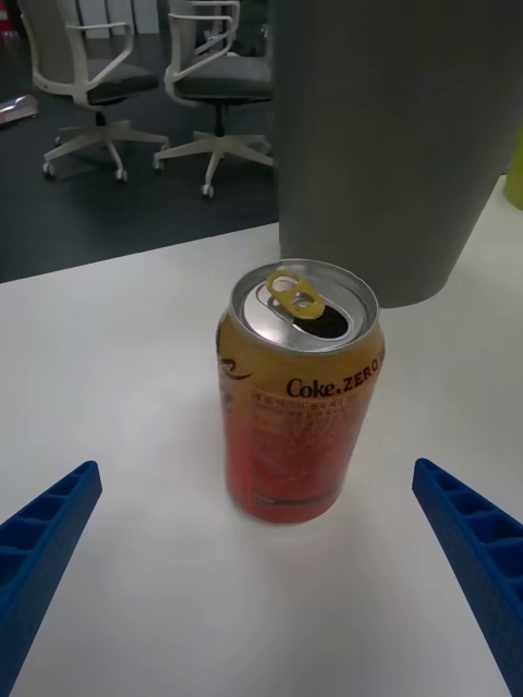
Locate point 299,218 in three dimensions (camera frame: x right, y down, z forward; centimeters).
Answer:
(3.0, -10.2, 33.0)

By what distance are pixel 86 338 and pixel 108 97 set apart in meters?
2.17

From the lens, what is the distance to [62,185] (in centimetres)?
224.6

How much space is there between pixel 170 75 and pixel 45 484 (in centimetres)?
210.0

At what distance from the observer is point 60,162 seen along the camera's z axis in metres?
2.46

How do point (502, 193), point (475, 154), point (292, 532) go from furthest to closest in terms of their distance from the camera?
1. point (502, 193)
2. point (475, 154)
3. point (292, 532)

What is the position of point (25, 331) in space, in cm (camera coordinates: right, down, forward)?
(-17.9, -1.5, 32.6)

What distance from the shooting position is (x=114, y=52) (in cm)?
219.5

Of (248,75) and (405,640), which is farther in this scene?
(248,75)

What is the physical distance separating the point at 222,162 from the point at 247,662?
259.0 cm

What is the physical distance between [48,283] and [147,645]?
0.29m

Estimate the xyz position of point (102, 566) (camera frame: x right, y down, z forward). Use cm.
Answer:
(-7.6, 10.5, 20.6)

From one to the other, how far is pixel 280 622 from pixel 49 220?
85.19 inches

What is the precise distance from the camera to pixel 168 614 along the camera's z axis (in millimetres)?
192

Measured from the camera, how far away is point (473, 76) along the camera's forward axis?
0.737 feet

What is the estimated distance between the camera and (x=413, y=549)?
215mm

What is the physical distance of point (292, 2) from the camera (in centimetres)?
23.3

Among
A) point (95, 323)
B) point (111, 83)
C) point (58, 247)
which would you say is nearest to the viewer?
point (95, 323)

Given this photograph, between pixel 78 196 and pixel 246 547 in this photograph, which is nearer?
pixel 246 547

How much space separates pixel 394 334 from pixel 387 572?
17.6 cm

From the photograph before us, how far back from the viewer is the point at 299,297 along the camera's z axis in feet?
0.53

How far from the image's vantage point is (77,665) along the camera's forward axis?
17.8 cm

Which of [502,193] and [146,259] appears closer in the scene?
[146,259]
